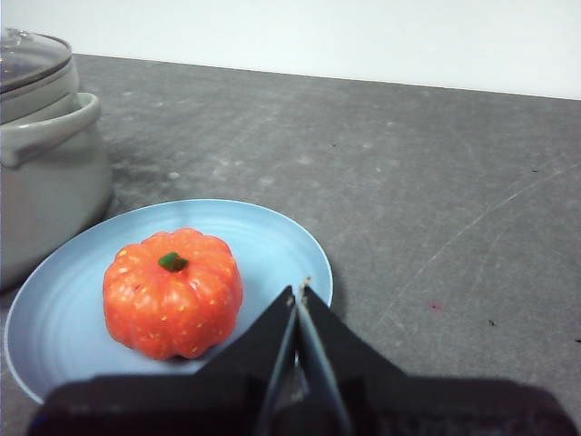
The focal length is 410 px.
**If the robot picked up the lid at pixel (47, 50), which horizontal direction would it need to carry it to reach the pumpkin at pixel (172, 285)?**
right

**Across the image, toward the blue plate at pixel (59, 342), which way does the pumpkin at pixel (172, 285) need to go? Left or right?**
left

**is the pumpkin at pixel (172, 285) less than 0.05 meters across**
no

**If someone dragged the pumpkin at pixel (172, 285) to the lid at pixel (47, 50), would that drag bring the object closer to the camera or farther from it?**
farther

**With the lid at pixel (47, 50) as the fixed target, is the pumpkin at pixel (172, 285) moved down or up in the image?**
up

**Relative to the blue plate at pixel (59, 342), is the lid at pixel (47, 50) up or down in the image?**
up

